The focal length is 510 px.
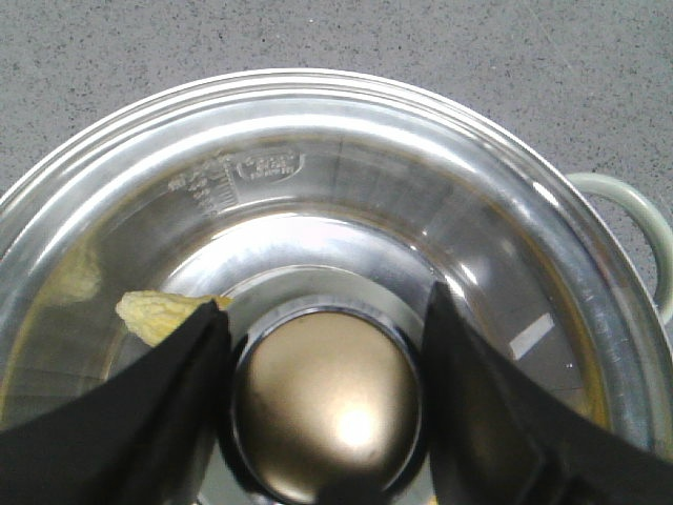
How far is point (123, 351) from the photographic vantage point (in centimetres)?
22.3

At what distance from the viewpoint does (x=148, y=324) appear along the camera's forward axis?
0.219 m

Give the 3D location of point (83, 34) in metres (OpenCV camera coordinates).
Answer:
(-0.181, -0.139, 0.370)

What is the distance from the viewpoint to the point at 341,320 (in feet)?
0.365

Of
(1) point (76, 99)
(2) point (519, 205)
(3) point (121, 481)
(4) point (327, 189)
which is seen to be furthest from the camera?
(1) point (76, 99)

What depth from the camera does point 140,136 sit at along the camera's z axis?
19.0 centimetres

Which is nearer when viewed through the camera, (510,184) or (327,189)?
(510,184)

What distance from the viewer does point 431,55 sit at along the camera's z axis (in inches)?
15.22

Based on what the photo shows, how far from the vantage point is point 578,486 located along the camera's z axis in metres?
0.061

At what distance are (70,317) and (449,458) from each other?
153 millimetres

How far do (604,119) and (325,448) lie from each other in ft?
1.176

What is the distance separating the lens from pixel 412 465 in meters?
0.104

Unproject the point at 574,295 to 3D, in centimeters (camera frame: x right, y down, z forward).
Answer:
(8.9, 2.5, 19.6)

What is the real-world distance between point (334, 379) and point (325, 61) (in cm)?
31.2

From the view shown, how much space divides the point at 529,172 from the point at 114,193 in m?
0.157

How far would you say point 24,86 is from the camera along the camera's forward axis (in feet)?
1.140

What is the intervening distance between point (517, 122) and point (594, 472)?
1.112ft

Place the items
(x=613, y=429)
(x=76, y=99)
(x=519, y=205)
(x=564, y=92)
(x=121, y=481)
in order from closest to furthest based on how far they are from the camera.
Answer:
(x=121, y=481)
(x=613, y=429)
(x=519, y=205)
(x=76, y=99)
(x=564, y=92)

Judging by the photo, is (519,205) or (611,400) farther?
(519,205)

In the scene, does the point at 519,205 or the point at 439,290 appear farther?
the point at 519,205

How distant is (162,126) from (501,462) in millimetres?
163

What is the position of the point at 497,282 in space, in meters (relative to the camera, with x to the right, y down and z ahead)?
(0.069, 0.023, 0.223)

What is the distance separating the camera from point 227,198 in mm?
224
